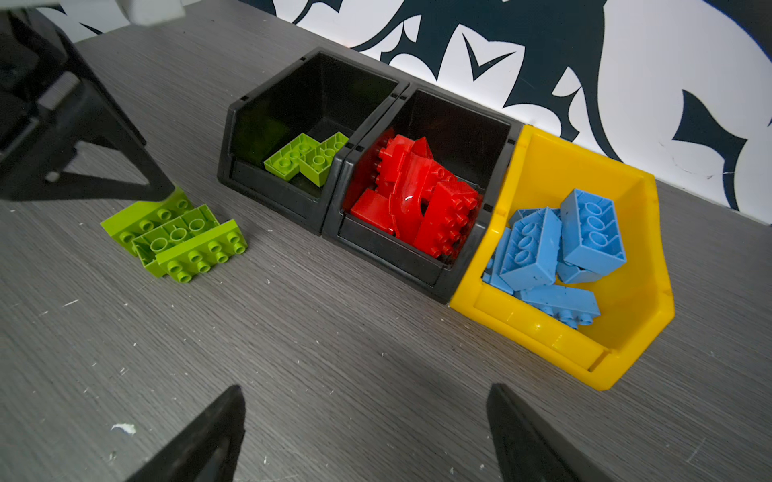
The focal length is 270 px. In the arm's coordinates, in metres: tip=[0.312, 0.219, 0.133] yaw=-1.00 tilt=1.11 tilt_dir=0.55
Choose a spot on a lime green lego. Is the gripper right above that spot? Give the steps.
Lime green lego: pixel (191, 258)
Going straight down, the gripper lands at: (366, 428)
Error right in the picture ~ -0.147 m
Error up in the picture ~ 0.105 m
Picture right, in the arm's axes = (cos(yaw), sin(yaw)) = (cos(-1.00), sin(-1.00)) = (0.540, -0.841)
Picture up, in the arm's axes = (-sin(yaw), cos(yaw)) = (0.841, 0.540)
Move = error right * picture right + error up * picture up = -0.147 * (0.540, -0.841) + 0.105 * (0.841, 0.540) = (0.009, 0.180) m
Target = tip + move = (0.312, 0.219) + (0.009, 0.180) = (0.321, 0.399) m
Distance to move = sqrt(0.009**2 + 0.180**2) = 0.180 m
Lined up (within 0.02 m)? 0.180 >= 0.02, so no
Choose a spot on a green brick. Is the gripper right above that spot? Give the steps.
Green brick: pixel (143, 216)
Going straight down, the gripper lands at: (366, 428)
Error right in the picture ~ -0.195 m
Error up in the picture ~ 0.136 m
Picture right, in the arm's axes = (cos(yaw), sin(yaw)) = (cos(-1.00), sin(-1.00)) = (0.540, -0.841)
Picture up, in the arm's axes = (-sin(yaw), cos(yaw)) = (0.841, 0.540)
Move = error right * picture right + error up * picture up = -0.195 * (0.540, -0.841) + 0.136 * (0.841, 0.540) = (0.009, 0.237) m
Target = tip + move = (0.312, 0.219) + (0.009, 0.237) = (0.321, 0.456) m
Distance to move = sqrt(0.009**2 + 0.237**2) = 0.237 m
Lined up (within 0.02 m)? 0.237 >= 0.02, so no
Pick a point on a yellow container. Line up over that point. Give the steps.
Yellow container: pixel (596, 352)
Going straight down, the gripper lands at: (366, 428)
Error right in the picture ~ 0.155 m
Error up in the picture ~ 0.040 m
Picture right, in the arm's axes = (cos(yaw), sin(yaw)) = (cos(-1.00), sin(-1.00)) = (0.540, -0.841)
Picture up, in the arm's axes = (-sin(yaw), cos(yaw)) = (0.841, 0.540)
Move = error right * picture right + error up * picture up = 0.155 * (0.540, -0.841) + 0.040 * (0.841, 0.540) = (0.117, -0.109) m
Target = tip + move = (0.312, 0.219) + (0.117, -0.109) = (0.429, 0.110) m
Distance to move = sqrt(0.117**2 + (-0.109)**2) = 0.160 m
Lined up already (within 0.02 m)? 0.160 >= 0.02, so no
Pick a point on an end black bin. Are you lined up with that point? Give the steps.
End black bin: pixel (328, 96)
Going straight down, the gripper lands at: (366, 428)
Error right in the picture ~ -0.059 m
Error up in the picture ~ 0.330 m
Picture right, in the arm's axes = (cos(yaw), sin(yaw)) = (cos(-1.00), sin(-1.00)) = (0.540, -0.841)
Picture up, in the arm's axes = (-sin(yaw), cos(yaw)) = (0.841, 0.540)
Move = error right * picture right + error up * picture up = -0.059 * (0.540, -0.841) + 0.330 * (0.841, 0.540) = (0.246, 0.228) m
Target = tip + move = (0.312, 0.219) + (0.246, 0.228) = (0.558, 0.447) m
Distance to move = sqrt(0.246**2 + 0.228**2) = 0.335 m
Lined up (within 0.02 m)? 0.335 >= 0.02, so no
